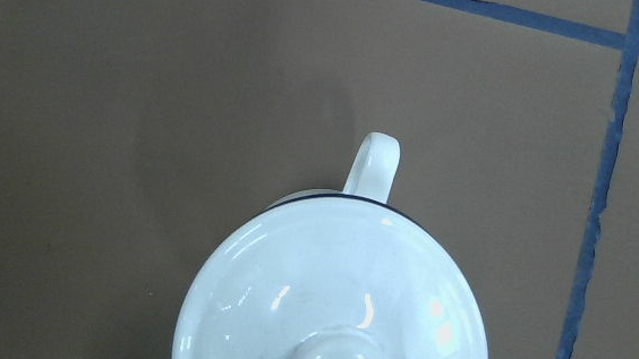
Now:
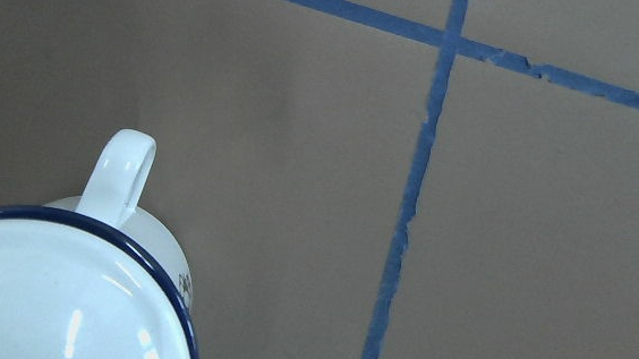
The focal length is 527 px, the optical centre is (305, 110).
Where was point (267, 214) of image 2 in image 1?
[469, 206]
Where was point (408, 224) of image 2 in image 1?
[600, 216]
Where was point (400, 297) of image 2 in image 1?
[595, 283]
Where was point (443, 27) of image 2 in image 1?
[625, 31]
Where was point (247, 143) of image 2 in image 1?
[449, 143]
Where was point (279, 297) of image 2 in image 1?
[483, 280]
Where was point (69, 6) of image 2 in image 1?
[295, 30]
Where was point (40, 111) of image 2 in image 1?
[275, 120]
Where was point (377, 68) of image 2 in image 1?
[564, 72]
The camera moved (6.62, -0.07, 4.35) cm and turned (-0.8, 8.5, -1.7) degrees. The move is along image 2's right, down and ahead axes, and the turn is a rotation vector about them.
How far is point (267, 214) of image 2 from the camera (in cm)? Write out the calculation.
Same point in image 1: (469, 206)
Lens distortion: small
Corrected for the turn = (469, 206) rotated by (0.8, -8.5, 1.7) degrees = (384, 199)
Shift in x = 384 - 267 = 117 px
Pixels from centre = 384 - 305 = 79 px
Depth = (focal length * move right - pixels from centre * move ahead) / shift = (527 * 6.62 - 79 * 4.35) / 117 = (3488.74 - 343.65) / 117 = 3145.09 / 117 = 26.9 cm
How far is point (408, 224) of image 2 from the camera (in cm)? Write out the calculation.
Same point in image 1: (600, 216)
Lens distortion: small
Corrected for the turn = (600, 216) rotated by (0.8, -8.5, 1.7) degrees = (501, 209)
Shift in x = 501 - 408 = 93 px
Pixels from centre = 501 - 305 = 196 px
Depth = (focal length * move right - pixels from centre * move ahead) / shift = (527 * 6.62 - 196 * 4.35) / 93 = (3488.74 - 852.6) / 93 = 2636.14 / 93 = 28.3 cm
